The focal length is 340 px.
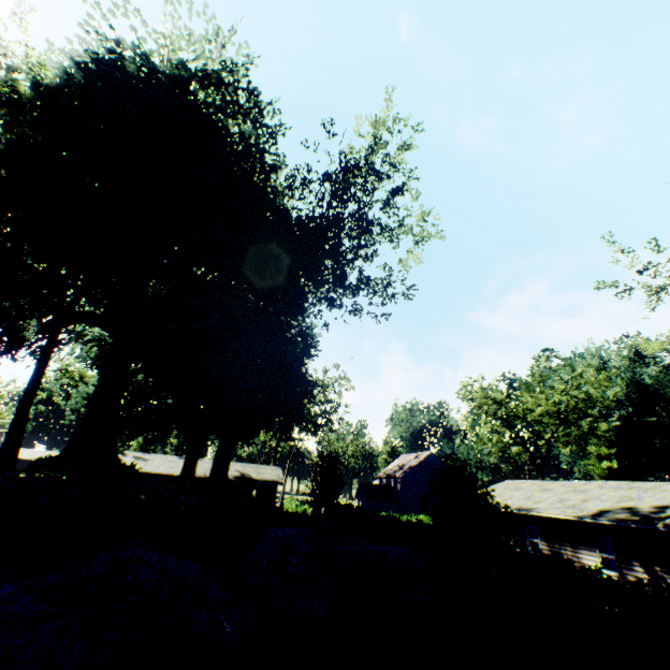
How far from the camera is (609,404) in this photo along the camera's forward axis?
42.2m

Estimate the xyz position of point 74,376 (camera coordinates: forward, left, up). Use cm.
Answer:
(5200, 3912, -615)

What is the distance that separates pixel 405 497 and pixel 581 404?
27492mm

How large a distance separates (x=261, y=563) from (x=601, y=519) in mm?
17201

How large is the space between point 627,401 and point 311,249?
66.2 meters

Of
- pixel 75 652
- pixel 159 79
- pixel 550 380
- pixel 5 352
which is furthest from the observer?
pixel 550 380

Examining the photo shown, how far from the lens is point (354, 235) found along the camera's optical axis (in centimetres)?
2154

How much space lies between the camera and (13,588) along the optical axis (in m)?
7.32

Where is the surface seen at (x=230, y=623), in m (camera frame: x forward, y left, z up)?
(9.16, 2.78, -7.65)

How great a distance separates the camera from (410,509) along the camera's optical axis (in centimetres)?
5190

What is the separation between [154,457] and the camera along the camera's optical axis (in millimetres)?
46373

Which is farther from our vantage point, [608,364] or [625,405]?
[608,364]

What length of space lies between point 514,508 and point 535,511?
1.93m

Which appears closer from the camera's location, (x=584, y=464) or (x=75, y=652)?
(x=75, y=652)

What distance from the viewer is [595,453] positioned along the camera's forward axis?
60071 mm

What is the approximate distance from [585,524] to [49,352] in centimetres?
3209

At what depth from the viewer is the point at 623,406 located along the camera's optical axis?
56.8 metres

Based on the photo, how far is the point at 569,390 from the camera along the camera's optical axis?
39.7 meters

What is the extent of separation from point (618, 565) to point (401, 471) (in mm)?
39318

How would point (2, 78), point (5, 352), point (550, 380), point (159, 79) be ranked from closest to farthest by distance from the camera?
point (159, 79), point (2, 78), point (5, 352), point (550, 380)

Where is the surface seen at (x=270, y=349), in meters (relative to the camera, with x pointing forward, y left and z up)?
(33.00, 6.23, -1.35)

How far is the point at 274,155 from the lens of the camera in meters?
22.5

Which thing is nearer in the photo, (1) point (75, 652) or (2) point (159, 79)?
(1) point (75, 652)
